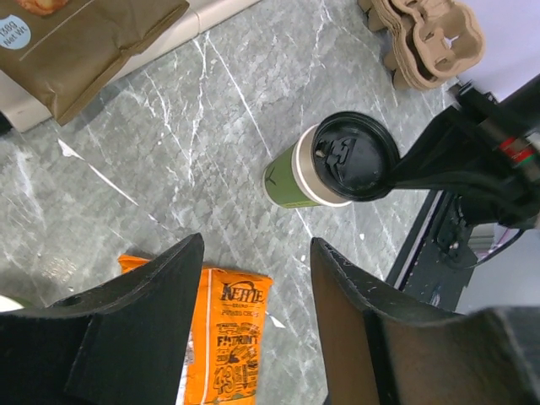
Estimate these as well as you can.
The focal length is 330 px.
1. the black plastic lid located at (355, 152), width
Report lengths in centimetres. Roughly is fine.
8 centimetres
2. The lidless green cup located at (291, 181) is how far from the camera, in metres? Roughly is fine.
0.34 metres
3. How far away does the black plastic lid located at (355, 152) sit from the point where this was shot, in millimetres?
320 millimetres
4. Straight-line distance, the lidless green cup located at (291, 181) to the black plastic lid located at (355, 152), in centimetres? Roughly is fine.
7 centimetres
